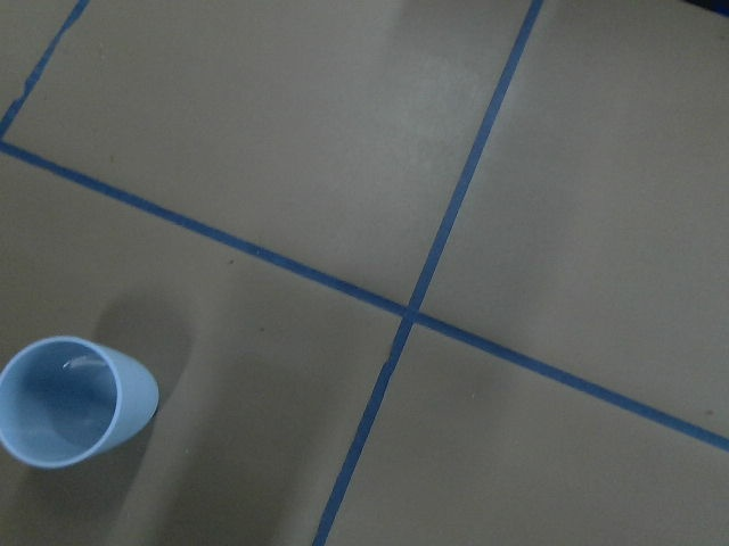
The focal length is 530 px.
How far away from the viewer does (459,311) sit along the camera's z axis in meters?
0.45

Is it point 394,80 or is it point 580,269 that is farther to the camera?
point 394,80

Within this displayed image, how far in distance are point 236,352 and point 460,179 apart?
0.809 feet

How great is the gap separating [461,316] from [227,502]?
23.9cm

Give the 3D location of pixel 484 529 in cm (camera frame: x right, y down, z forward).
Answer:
(9.3, 20.3, 41.3)

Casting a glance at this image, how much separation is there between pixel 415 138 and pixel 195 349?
267 mm

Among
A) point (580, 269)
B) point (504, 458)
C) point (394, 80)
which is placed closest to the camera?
point (504, 458)

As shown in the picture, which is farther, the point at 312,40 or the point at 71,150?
the point at 312,40

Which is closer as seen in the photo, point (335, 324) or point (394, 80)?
point (335, 324)

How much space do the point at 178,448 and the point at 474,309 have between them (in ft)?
0.87

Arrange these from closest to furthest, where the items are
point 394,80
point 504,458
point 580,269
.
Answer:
point 504,458 < point 580,269 < point 394,80

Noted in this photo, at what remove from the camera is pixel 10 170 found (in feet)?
1.51

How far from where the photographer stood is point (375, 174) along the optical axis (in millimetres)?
472

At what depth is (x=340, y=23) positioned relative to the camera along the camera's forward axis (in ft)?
1.65

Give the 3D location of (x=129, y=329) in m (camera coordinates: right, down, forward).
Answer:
(-0.195, 0.048, 0.435)

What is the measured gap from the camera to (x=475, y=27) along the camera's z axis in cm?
50.8

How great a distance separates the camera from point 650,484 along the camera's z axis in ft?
1.39

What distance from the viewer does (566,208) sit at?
47.1cm

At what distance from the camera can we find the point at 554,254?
462 millimetres

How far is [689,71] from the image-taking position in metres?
0.51

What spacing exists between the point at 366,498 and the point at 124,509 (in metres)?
0.19

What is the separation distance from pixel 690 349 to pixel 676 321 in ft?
0.09

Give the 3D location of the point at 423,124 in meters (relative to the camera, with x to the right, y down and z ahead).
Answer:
(0.053, -0.135, 0.484)
